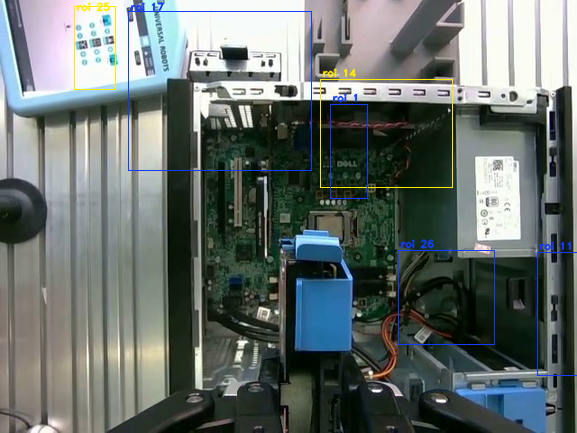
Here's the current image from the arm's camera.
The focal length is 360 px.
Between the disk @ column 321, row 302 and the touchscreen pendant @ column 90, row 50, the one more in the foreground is the disk.
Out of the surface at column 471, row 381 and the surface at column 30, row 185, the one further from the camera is the surface at column 30, row 185.
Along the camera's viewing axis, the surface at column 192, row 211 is 0.300 m out.
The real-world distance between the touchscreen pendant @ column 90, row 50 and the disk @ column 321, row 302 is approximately 0.471 m.
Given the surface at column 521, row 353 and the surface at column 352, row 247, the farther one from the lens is the surface at column 352, row 247.
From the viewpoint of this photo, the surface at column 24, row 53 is 0.435 m away.
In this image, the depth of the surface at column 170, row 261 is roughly 0.294 m.
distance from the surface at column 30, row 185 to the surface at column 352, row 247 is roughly 0.422 m
